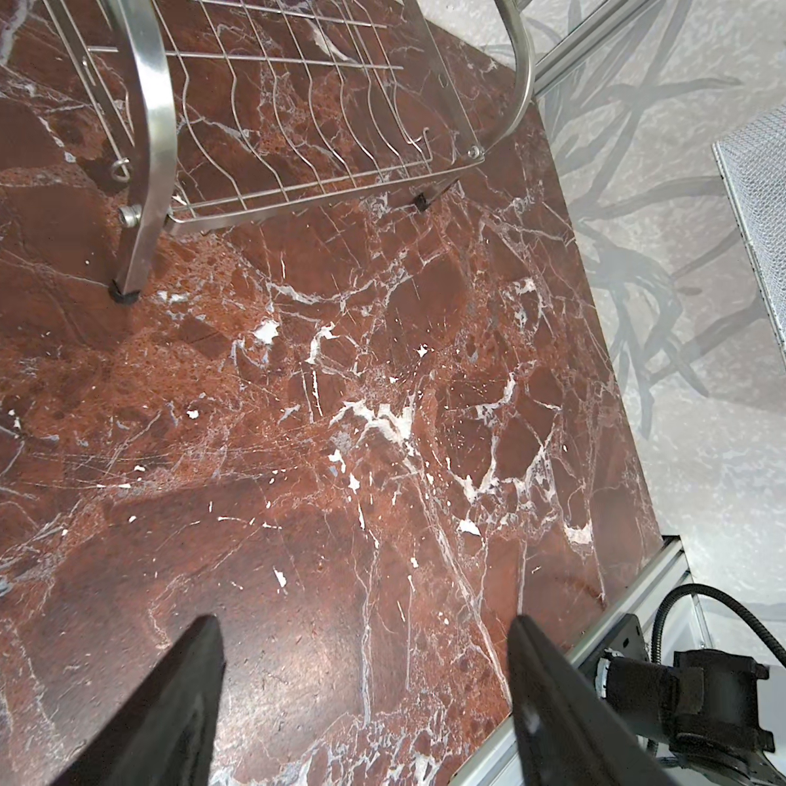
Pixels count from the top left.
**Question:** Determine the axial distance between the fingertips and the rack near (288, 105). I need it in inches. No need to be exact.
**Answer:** Around 15 inches to go.

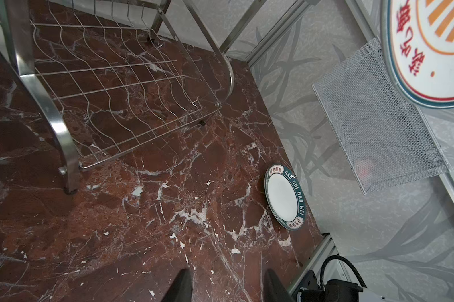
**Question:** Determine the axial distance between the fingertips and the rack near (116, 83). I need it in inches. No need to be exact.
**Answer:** Around 14 inches to go.

